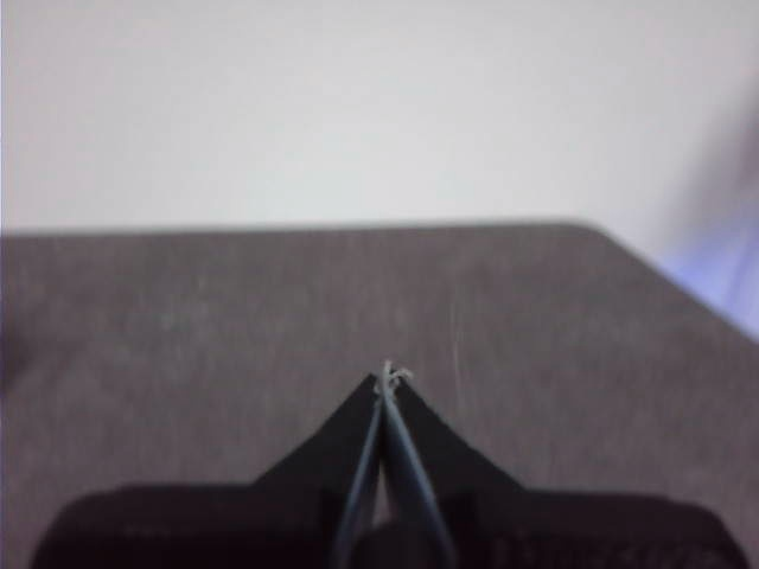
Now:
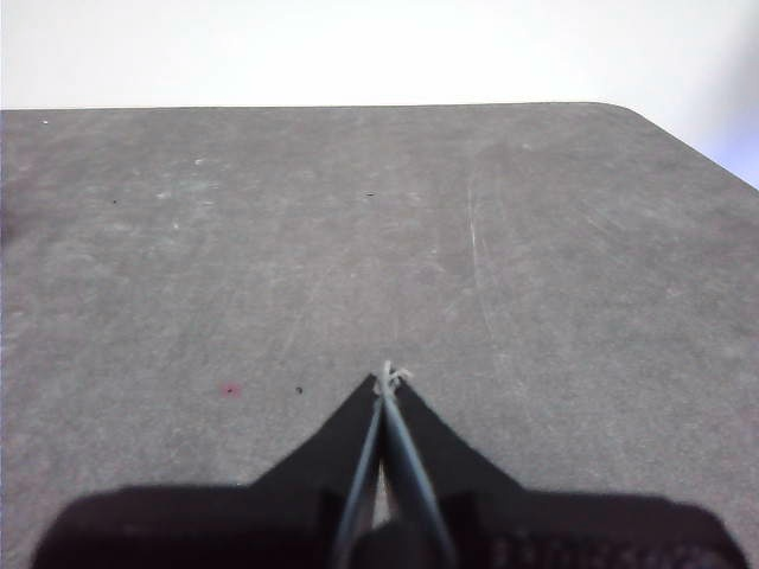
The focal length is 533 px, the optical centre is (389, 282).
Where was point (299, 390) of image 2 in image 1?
hidden
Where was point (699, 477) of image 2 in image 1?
out of view
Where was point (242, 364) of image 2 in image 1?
hidden
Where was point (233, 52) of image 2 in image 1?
[236, 183]
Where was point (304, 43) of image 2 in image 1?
[301, 175]
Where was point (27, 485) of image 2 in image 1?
out of view
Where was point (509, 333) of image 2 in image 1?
hidden
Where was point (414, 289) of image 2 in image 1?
hidden
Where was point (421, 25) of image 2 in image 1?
[406, 159]
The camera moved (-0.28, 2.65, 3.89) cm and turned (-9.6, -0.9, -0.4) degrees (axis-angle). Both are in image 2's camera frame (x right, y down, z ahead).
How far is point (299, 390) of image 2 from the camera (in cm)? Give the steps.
In image 1: hidden, so can't triangulate
Depth by eye ≈ 29.0 cm
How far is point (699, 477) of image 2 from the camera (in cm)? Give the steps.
In image 1: out of view, so can't triangulate
Depth by eye ≈ 25.2 cm
